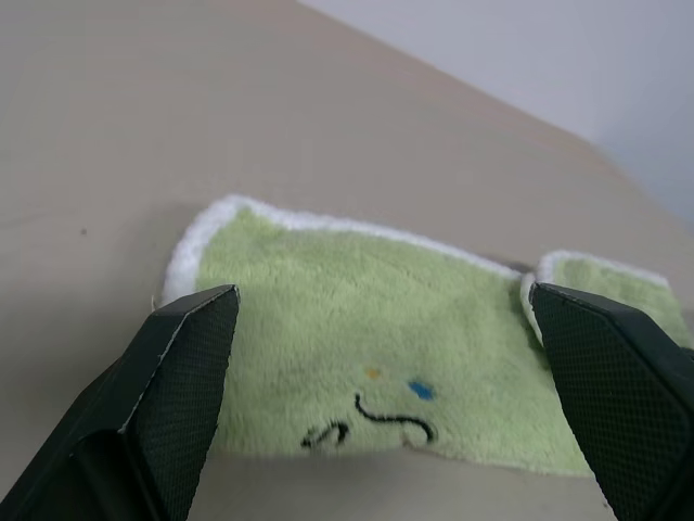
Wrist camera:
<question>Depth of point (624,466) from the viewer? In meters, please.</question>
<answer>The camera is separated from point (624,466) by 0.07 m.</answer>
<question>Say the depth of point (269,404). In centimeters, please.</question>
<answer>The camera is separated from point (269,404) by 11 cm.</answer>
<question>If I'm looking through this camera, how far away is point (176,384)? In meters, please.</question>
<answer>From the viewpoint of this photo, point (176,384) is 0.07 m away.</answer>
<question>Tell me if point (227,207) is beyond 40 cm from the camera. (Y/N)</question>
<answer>N</answer>
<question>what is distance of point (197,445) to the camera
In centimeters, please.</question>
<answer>Seen from the camera, point (197,445) lies at a depth of 8 cm.</answer>
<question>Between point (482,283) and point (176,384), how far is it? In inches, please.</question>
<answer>The distance of point (176,384) from point (482,283) is about 7 in.</answer>
